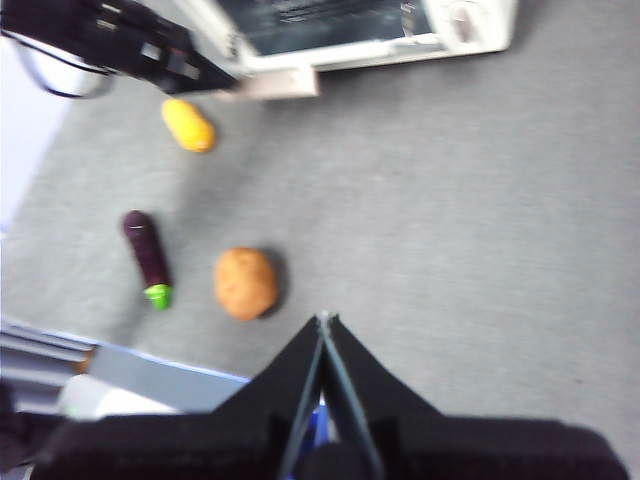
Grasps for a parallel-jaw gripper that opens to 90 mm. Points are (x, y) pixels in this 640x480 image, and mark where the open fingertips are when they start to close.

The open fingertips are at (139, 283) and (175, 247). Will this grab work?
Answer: Yes

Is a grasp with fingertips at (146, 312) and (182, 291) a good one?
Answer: No

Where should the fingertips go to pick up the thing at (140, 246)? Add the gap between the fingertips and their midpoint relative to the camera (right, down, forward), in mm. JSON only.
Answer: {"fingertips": [[137, 278], [174, 244]], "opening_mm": 71, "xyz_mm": [-238, 32, 625]}

